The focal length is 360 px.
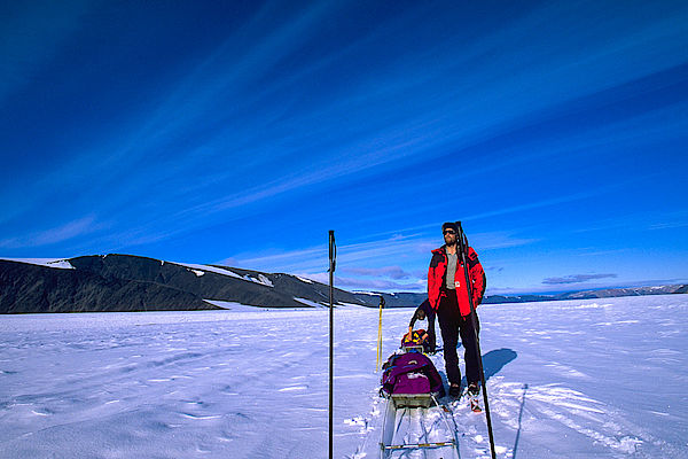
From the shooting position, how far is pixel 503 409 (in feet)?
14.0

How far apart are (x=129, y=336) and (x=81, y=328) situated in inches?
496

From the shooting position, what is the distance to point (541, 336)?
1086 centimetres

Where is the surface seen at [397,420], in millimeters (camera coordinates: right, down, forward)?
(593, 2124, 4027)

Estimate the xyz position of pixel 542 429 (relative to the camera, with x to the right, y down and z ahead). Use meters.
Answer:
(1.95, 1.96, 3.55)

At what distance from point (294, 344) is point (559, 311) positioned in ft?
70.6

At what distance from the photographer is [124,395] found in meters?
5.75

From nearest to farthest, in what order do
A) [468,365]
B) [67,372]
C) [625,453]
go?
1. [625,453]
2. [468,365]
3. [67,372]

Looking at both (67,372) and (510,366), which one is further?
(67,372)

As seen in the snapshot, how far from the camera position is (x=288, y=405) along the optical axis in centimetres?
489

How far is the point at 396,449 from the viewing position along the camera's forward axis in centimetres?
319

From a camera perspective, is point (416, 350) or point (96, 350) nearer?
point (416, 350)

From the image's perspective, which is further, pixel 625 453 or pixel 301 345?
pixel 301 345

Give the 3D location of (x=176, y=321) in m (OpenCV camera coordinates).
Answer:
(-16.94, 9.31, 36.50)

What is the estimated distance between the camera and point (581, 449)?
10.2 ft

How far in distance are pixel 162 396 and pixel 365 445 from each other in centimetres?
373

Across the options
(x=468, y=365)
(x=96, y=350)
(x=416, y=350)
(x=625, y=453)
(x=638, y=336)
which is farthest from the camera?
(x=96, y=350)

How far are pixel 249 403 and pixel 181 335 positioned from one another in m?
13.9

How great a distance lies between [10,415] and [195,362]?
4392 millimetres

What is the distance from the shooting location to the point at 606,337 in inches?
391

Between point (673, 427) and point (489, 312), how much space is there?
96.1ft

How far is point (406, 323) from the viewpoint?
2236 cm

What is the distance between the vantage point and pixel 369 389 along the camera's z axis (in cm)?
546
